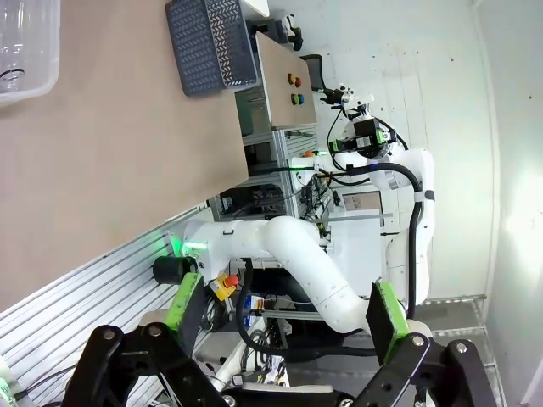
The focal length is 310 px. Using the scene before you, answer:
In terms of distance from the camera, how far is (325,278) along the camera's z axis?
758 millimetres

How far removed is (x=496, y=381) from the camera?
7.908 ft

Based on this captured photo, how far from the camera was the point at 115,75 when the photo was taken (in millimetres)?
540

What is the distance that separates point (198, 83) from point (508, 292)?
11.781 feet

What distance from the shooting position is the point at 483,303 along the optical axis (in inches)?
130.62

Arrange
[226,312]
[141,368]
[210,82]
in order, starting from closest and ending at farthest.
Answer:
[141,368] → [210,82] → [226,312]

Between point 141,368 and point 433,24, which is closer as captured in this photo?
point 141,368

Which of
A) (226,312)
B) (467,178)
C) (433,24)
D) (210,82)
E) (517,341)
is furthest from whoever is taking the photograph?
(467,178)

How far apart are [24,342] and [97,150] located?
1.363 ft

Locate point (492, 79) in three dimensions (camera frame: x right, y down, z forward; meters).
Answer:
(2.439, -1.422, 2.562)

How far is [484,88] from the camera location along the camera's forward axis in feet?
8.752

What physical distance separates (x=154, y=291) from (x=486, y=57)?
12.336 feet

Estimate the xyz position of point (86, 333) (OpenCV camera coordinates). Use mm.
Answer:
(-425, 288, 574)

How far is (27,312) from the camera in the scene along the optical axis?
44.4cm

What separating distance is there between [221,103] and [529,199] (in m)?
2.846

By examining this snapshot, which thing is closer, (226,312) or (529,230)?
(226,312)

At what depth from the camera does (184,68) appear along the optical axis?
71.5 centimetres

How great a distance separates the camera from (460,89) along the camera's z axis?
280.2 cm

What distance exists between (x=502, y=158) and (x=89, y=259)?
3667 mm

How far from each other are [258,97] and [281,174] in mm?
563

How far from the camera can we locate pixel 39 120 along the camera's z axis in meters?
0.387

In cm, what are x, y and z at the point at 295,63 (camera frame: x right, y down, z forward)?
(19.6, -118.5, 232.8)
